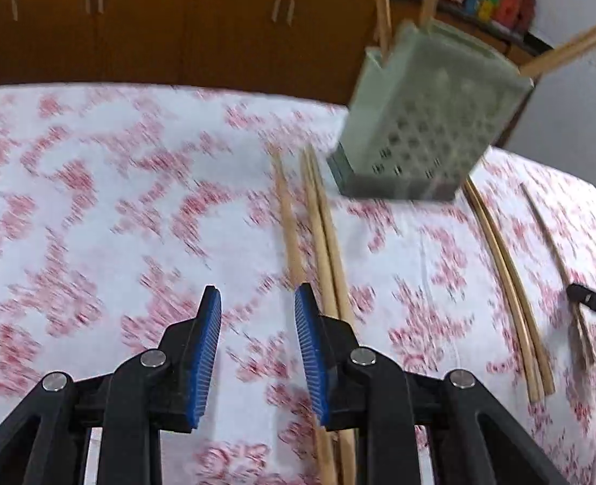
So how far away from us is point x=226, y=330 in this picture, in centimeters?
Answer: Its depth is about 17.0 centimeters.
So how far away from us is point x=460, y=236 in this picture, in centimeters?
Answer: Its depth is about 27.2 centimeters.
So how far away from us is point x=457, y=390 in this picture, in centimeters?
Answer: Its depth is about 7.0 centimeters.
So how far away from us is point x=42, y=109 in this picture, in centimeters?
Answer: Its depth is about 23.5 centimeters.
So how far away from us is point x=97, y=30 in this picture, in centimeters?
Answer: Its depth is about 95.1 centimeters.
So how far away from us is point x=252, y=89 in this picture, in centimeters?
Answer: Its depth is about 133.1 centimeters.
